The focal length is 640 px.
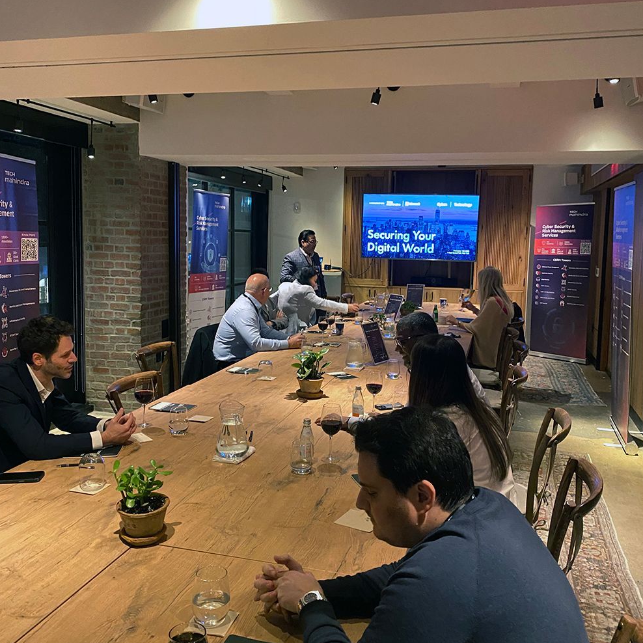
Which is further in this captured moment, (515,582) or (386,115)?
(386,115)

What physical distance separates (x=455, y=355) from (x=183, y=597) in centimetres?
125

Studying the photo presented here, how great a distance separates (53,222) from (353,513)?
4.64 m

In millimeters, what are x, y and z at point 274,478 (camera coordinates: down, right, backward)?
(564, -168, -2304)

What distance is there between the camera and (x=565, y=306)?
360 inches

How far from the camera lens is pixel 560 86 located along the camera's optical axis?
5.20 metres

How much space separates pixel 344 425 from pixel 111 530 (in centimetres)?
122

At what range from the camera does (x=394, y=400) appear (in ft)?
11.3

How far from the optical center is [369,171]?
1077 centimetres

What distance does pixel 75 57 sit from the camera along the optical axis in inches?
110

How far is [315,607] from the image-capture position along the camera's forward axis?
1.38 meters

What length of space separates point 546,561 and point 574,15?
1.82 meters

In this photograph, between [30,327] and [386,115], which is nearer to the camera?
[30,327]

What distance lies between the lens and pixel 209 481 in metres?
2.26

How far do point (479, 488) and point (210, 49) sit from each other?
6.83ft

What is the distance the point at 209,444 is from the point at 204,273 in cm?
495

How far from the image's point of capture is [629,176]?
6795 mm

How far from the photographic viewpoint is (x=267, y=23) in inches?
91.4

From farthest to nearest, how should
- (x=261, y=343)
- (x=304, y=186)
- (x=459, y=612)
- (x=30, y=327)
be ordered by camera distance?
1. (x=304, y=186)
2. (x=261, y=343)
3. (x=30, y=327)
4. (x=459, y=612)

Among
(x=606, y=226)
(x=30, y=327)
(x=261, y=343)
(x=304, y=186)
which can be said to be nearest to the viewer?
(x=30, y=327)

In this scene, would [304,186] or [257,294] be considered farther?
[304,186]

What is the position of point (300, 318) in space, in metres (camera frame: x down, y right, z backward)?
(-0.03, -0.23, -7.00)

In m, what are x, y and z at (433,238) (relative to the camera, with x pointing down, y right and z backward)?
(-1.37, 1.85, -10.56)
